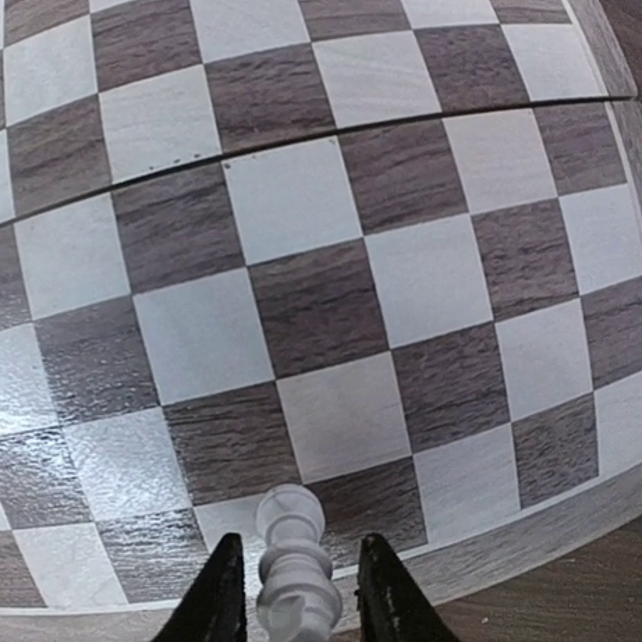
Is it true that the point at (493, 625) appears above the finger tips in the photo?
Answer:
No.
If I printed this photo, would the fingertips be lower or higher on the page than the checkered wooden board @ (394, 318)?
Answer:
Lower.
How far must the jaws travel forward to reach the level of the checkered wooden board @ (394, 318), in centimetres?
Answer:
4.6 centimetres.
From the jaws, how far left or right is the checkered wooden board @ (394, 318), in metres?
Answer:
0.024 metres right.
